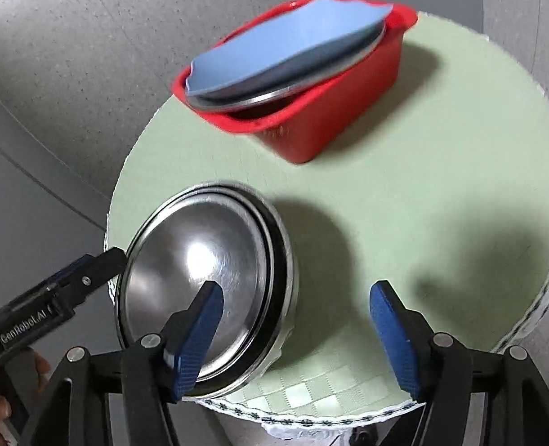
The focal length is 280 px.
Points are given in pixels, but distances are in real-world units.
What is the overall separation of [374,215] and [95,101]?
136.9 centimetres

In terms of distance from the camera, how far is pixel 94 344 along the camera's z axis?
0.712 metres

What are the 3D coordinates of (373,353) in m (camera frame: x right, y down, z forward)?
(0.059, 0.080, 0.149)

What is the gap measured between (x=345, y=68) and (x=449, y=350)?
16.2 cm

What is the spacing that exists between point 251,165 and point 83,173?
1413 mm

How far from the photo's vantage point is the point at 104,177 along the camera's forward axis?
1317 mm

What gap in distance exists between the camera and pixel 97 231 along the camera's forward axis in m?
1.185

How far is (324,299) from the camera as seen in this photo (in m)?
0.176

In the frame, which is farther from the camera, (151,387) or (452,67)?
(452,67)

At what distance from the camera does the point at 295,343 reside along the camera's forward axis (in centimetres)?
17.1

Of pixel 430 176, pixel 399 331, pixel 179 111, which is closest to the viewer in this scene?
pixel 399 331

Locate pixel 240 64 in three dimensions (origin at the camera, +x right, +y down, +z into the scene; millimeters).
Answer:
(-38, -162, 252)

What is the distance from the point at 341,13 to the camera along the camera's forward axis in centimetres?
20.1

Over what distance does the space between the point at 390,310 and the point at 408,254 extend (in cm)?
9.0

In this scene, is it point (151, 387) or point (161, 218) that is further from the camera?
point (161, 218)

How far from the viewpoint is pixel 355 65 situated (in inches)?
6.01

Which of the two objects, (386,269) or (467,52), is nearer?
(386,269)

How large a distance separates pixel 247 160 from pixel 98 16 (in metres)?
1.211

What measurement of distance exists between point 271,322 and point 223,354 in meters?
0.029

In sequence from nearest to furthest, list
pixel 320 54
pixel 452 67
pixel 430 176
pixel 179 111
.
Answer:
pixel 320 54, pixel 430 176, pixel 452 67, pixel 179 111

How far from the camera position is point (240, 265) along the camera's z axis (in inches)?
5.79

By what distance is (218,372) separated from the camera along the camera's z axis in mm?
119

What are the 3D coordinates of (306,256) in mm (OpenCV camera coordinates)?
(23, 24, 195)
